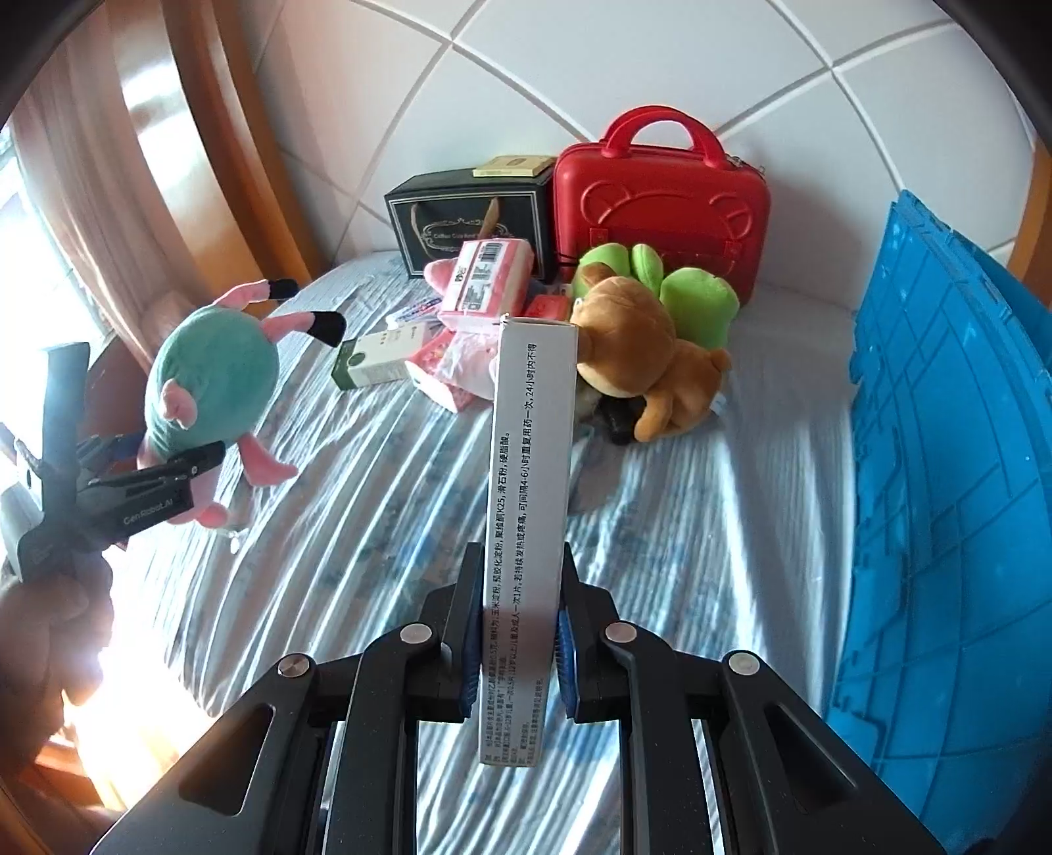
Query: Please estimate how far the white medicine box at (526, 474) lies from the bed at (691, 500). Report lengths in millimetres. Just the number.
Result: 335
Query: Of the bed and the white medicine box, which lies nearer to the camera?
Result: white medicine box
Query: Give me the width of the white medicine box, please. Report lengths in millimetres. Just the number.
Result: 17
